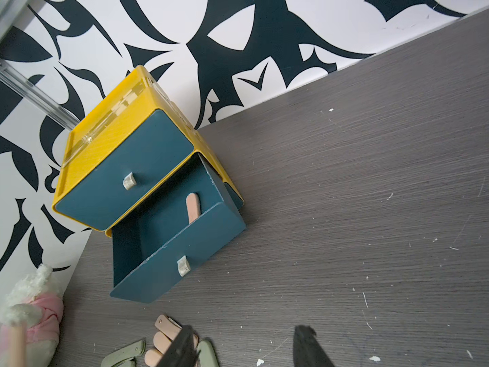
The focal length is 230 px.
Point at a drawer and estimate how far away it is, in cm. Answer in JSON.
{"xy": [149, 155], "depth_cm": 29.6}
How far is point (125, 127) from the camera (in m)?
0.29
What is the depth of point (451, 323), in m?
0.23
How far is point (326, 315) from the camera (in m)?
0.29
